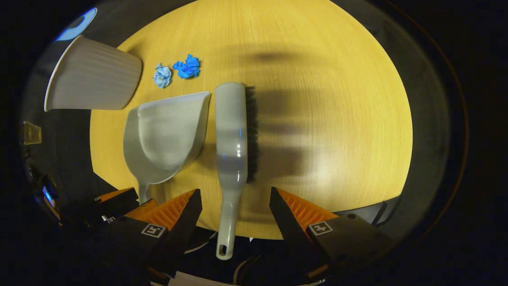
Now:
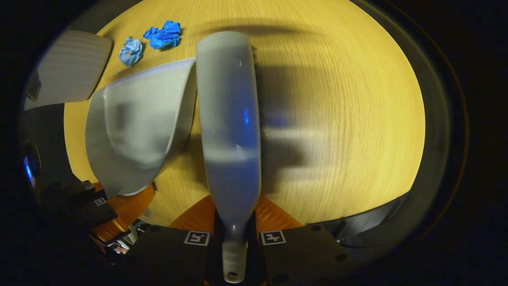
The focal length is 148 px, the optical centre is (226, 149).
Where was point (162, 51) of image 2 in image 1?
[187, 80]
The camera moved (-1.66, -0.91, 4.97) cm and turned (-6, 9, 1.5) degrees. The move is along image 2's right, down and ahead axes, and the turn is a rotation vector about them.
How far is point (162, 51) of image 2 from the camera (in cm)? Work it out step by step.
Same point in image 1: (187, 80)
Lens distortion: too large to triangulate
Depth ~ 15.1 cm
